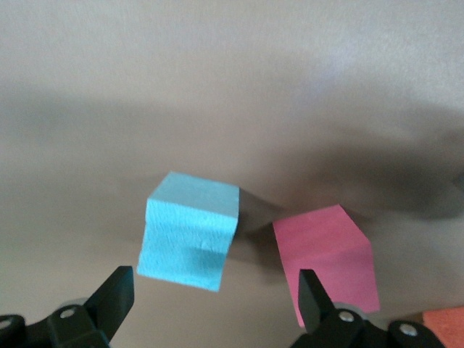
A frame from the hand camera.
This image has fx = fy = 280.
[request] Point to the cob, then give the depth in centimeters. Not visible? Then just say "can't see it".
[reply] can't see it
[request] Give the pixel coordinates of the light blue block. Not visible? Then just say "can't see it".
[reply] x=189, y=240
